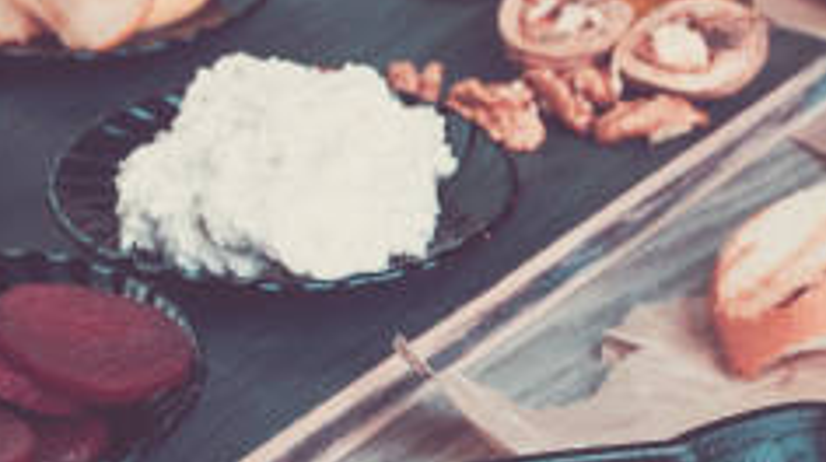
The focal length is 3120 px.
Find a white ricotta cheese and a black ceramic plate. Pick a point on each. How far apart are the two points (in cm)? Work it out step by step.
White ricotta cheese: pixel (285, 173), depth ~ 84.0 cm
Black ceramic plate: pixel (155, 113), depth ~ 91.4 cm
Difference across the image ~ 4.8 cm
Depth difference = 91.4 - 84.0 = 7.4 cm
Total distance = sqrt(difference across the image**2 + depth difference**2) = sqrt(4.8**2 + 7.4**2) = 8.8 cm
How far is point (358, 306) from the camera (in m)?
0.861
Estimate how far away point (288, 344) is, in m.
0.845
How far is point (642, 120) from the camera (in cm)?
93.7
